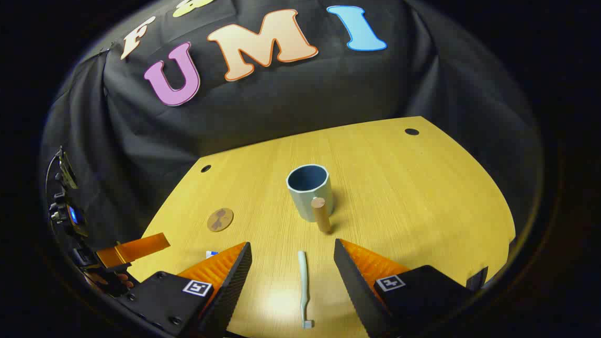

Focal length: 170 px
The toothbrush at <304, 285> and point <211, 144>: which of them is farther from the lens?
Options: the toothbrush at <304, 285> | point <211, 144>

point <211, 144>

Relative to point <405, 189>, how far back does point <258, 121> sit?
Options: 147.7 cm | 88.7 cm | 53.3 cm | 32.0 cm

32.0 cm

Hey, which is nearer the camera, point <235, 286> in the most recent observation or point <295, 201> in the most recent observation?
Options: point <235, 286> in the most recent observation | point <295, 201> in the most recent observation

point <235, 286> in the most recent observation

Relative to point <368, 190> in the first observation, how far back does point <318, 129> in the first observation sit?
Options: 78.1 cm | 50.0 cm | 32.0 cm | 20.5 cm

32.0 cm

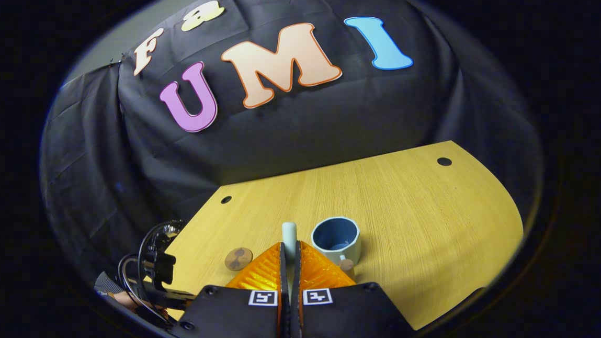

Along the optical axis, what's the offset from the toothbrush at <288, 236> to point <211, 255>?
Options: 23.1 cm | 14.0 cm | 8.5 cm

23.1 cm

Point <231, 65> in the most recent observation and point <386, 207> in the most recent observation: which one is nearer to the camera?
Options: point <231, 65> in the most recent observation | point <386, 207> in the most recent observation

point <386, 207> in the most recent observation

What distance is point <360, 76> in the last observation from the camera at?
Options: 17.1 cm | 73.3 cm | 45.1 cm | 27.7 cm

45.1 cm

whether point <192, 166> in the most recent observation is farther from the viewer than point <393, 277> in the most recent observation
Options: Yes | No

Yes

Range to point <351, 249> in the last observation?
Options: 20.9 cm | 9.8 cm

20.9 cm

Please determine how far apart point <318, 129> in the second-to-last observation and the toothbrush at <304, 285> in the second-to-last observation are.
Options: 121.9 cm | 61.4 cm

61.4 cm

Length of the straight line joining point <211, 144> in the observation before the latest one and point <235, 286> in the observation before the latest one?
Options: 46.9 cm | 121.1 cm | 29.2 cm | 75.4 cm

75.4 cm

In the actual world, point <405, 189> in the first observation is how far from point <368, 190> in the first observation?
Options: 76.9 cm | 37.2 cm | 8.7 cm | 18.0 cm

8.7 cm

